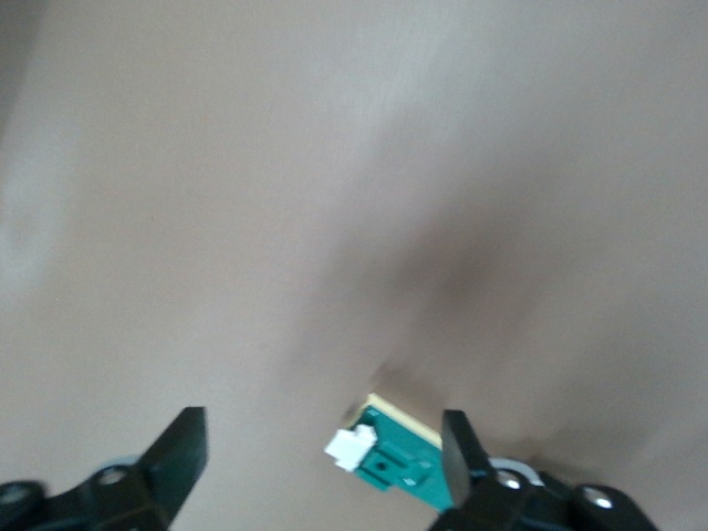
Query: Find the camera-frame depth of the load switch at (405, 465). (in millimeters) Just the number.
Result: 319
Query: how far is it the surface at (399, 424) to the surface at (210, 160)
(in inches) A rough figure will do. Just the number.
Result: 10
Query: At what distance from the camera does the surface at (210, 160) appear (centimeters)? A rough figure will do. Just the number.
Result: 32
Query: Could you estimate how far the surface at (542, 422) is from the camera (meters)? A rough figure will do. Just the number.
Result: 0.34
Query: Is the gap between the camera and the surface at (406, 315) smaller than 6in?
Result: nope
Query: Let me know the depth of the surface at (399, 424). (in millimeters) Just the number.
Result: 337
